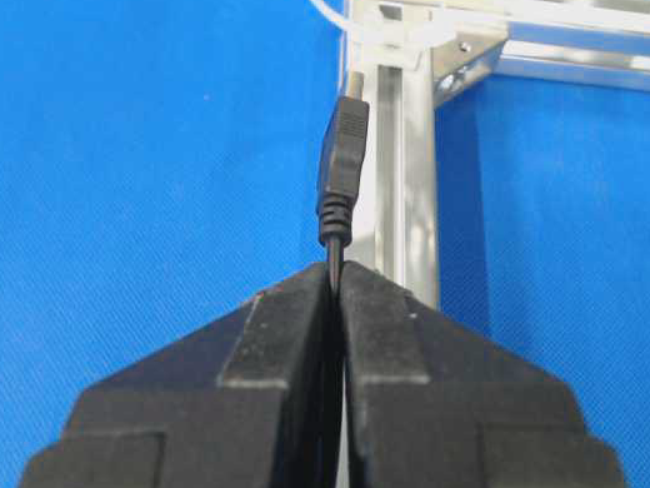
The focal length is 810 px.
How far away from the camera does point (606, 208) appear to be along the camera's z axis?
0.933ft

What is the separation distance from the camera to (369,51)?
267 mm

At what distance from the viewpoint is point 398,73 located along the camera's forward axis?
26.8 cm

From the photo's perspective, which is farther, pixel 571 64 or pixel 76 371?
pixel 571 64

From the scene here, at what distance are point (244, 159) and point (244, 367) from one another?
0.625ft

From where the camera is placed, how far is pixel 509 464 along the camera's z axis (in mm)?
77

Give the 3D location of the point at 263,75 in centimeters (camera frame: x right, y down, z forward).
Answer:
(-2.3, -6.2, 30.0)

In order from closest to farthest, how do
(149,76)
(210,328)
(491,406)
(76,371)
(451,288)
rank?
(491,406) → (210,328) → (76,371) → (451,288) → (149,76)

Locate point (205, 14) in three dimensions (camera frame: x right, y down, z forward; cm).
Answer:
(-4.6, -8.8, 31.3)

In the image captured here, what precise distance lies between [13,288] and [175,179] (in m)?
0.062

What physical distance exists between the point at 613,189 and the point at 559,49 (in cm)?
5.6

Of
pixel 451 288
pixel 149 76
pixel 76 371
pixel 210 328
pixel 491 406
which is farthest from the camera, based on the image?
pixel 149 76

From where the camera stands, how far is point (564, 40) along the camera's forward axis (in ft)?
0.968

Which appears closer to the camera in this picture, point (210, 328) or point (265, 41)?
point (210, 328)

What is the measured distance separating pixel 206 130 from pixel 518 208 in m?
0.111

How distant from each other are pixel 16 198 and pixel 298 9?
5.14 inches

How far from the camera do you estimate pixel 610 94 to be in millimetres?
313

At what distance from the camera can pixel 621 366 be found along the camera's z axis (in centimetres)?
25.2

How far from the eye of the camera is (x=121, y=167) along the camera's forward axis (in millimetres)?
272

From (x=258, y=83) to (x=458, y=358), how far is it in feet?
0.714

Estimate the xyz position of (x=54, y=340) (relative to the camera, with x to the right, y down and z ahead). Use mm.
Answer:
(-79, 28, 238)

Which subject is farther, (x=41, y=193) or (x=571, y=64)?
(x=571, y=64)

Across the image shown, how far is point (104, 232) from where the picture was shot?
0.259m
